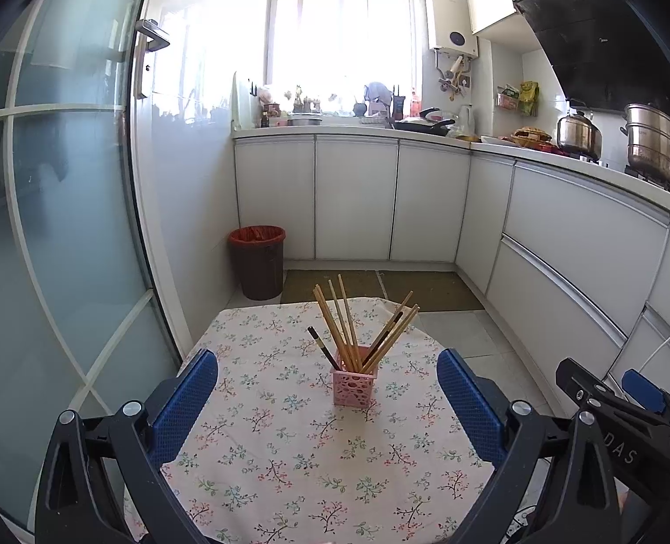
> Need the farther of the spot at pixel (303, 495) and the spot at pixel (247, 57) from the camera.
I'd go with the spot at pixel (247, 57).
> Where along the depth axis is the spot at pixel (472, 240), counting from the camera?
Somewhere near 128.0 cm.
> How much extra distance from the camera does the spot at pixel (466, 311) have compared with the perforated lattice wall at (355, 382)?
Depth difference is 77.3 cm.
> Can you tell how far the spot at pixel (321, 443) is from the camera?
39.5 cm from the camera.
> Need to know the nearer one: the spot at pixel (503, 123) or the spot at pixel (419, 464).
The spot at pixel (419, 464).
